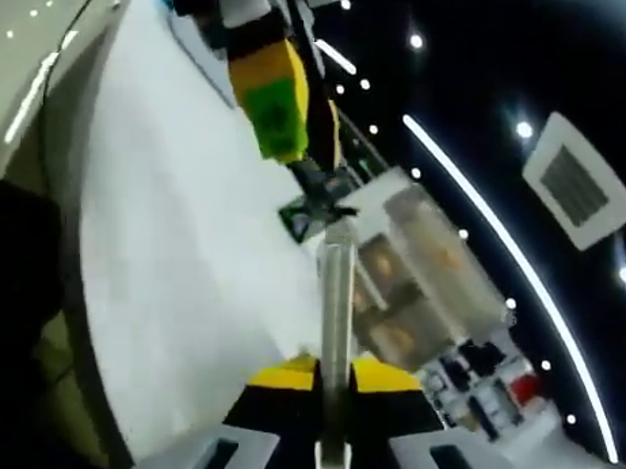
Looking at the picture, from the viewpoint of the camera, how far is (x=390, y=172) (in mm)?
5524

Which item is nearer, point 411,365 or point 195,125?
point 195,125

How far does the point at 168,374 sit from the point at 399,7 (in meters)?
3.81

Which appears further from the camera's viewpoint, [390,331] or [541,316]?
[541,316]

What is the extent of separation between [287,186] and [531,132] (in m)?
2.22

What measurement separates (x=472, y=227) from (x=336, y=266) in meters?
5.16

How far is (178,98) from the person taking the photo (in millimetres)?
326

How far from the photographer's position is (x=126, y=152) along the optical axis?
15.8 centimetres

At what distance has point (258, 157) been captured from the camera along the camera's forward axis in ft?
2.33

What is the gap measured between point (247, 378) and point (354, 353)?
298mm

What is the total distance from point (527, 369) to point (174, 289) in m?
5.74

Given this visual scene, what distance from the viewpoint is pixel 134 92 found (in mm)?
203

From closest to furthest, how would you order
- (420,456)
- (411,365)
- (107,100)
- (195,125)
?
1. (420,456)
2. (107,100)
3. (195,125)
4. (411,365)

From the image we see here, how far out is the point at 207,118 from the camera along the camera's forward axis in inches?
17.09

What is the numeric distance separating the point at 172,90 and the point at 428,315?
1.616 feet

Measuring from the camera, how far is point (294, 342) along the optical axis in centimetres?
24.8

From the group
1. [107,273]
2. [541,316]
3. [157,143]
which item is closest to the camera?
[107,273]

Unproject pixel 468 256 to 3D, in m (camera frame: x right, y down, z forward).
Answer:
(0.194, 0.030, 0.322)

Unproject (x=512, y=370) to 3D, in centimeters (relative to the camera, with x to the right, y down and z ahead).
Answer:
(345.5, 247.9, 374.9)

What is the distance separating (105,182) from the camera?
0.409ft

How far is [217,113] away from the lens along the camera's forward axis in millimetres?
530

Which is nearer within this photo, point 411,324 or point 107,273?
point 107,273

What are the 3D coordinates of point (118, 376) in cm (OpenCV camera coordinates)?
(-7.1, 5.1, 7.7)
